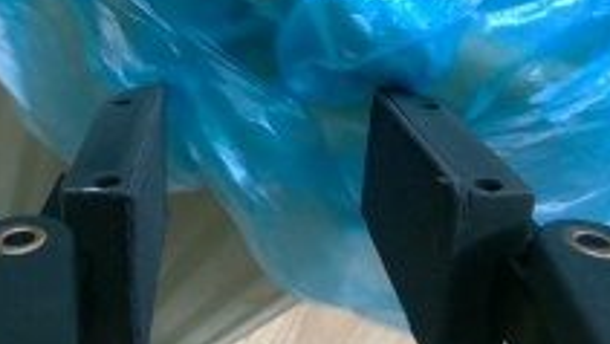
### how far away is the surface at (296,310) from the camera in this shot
around 11.9 inches

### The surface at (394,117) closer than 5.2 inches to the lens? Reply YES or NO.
YES

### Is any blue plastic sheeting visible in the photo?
Yes

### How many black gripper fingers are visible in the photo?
Two

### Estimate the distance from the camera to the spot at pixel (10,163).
around 7.9 inches

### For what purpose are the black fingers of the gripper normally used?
They are normally used to grasp and hold objects.

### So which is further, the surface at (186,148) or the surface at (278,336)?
the surface at (278,336)

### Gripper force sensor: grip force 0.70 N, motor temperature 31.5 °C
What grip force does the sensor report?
0.70 N

